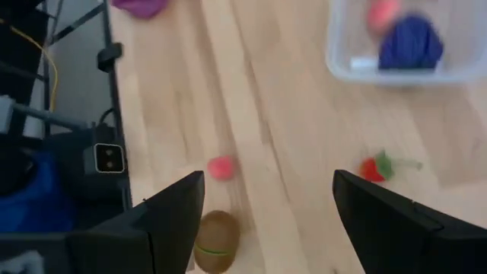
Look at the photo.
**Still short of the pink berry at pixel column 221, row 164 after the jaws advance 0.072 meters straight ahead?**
Yes.

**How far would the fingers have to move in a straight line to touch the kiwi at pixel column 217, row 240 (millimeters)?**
It measures 178 millimeters.

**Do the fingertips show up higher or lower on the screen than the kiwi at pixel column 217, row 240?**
In the image, the fingertips appear higher than the kiwi at pixel column 217, row 240.

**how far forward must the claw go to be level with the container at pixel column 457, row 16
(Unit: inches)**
6.5 inches forward.

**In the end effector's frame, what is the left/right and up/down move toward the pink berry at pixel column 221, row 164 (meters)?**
It's 0.039 meters left and 0.073 meters down in the gripper's frame.

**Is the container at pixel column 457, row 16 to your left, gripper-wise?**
No.

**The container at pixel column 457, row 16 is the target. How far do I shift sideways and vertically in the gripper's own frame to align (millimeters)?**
The sideways and vertical offset from the gripper's axis to the container at pixel column 457, row 16 is 193 millimeters right and 83 millimeters up.

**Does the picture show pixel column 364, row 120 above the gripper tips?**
Yes.

